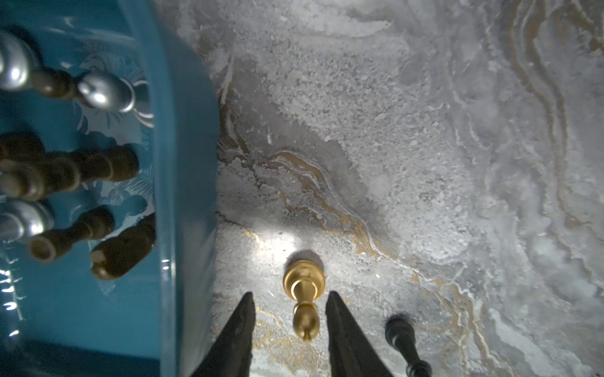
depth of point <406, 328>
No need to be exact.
0.13m.
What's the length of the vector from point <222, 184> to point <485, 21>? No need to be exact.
0.15m.
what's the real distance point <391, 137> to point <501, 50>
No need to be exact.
0.06m.
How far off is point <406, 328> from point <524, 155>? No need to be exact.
0.11m.
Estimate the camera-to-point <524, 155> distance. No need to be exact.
0.11m.
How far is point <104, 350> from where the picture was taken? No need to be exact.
0.14m.
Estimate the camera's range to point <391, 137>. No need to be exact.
0.11m.
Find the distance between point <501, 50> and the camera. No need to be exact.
0.10m.
